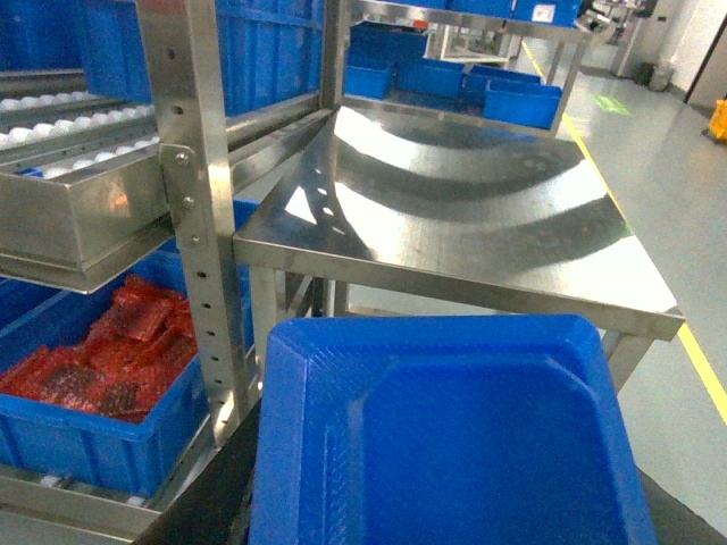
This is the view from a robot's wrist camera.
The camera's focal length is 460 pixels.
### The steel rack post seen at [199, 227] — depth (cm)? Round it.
51 centimetres.

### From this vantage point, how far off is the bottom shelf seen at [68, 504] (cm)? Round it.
71 centimetres or so.

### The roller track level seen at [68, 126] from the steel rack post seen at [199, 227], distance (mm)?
Looks like 294 millimetres.

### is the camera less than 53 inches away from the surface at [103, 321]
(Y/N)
Y

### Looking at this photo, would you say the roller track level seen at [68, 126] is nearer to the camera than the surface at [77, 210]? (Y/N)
N

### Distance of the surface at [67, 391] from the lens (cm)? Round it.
Approximately 76 centimetres.

